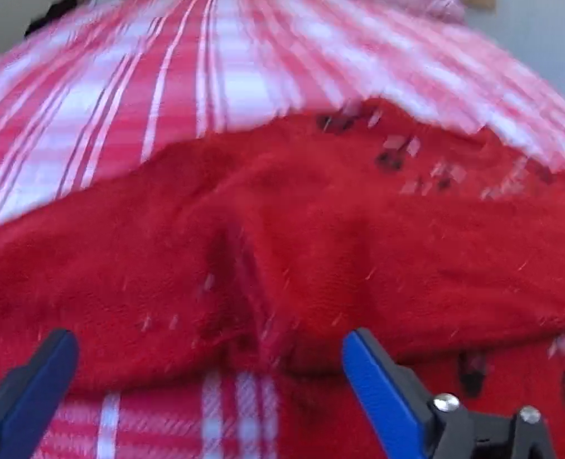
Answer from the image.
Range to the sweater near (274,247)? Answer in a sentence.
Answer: The range from the camera to the sweater near (274,247) is 15.8 centimeters.
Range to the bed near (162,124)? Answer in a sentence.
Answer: The range from the camera to the bed near (162,124) is 25.6 centimeters.
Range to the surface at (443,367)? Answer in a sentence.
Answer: The range from the camera to the surface at (443,367) is 13.7 centimeters.
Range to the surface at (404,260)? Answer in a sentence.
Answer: The range from the camera to the surface at (404,260) is 17.6 centimeters.
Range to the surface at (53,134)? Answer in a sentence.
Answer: The range from the camera to the surface at (53,134) is 23.9 centimeters.
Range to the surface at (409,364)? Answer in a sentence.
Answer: The range from the camera to the surface at (409,364) is 13.7 centimeters.
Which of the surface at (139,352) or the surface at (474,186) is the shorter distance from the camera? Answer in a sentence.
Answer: Between the surface at (139,352) and the surface at (474,186), the lens is nearest to the surface at (139,352).
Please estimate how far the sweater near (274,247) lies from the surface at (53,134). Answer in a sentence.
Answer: The straight-line distance between the sweater near (274,247) and the surface at (53,134) is 22.7 centimeters.
